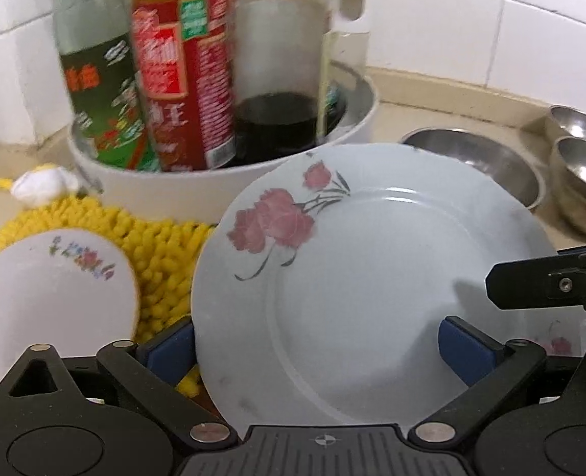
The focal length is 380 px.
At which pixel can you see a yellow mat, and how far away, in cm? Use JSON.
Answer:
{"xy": [156, 243], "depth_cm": 24.3}

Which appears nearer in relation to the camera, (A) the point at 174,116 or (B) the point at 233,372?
(B) the point at 233,372

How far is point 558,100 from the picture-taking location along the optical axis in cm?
39.1

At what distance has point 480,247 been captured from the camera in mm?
163

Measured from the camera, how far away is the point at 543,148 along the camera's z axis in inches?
15.31

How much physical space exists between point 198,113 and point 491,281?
7.85 inches

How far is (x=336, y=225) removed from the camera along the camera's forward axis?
168mm

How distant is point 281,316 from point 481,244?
0.10m

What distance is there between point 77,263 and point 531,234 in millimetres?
272

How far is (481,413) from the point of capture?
0.202ft

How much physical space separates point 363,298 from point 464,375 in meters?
0.05

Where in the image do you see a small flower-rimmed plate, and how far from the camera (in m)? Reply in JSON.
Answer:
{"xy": [34, 310], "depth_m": 0.209}

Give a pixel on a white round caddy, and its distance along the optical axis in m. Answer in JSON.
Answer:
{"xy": [224, 188], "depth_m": 0.246}

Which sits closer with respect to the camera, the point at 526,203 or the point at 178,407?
the point at 178,407

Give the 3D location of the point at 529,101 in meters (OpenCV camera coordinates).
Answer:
(0.301, -0.176, 0.399)

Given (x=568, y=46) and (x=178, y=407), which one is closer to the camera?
(x=178, y=407)

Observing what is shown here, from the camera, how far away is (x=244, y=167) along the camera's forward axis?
242mm

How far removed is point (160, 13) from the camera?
183mm

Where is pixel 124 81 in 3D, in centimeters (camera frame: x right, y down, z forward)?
(-12.7, -11.5, 24.7)

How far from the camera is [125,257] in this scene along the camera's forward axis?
22.6 cm
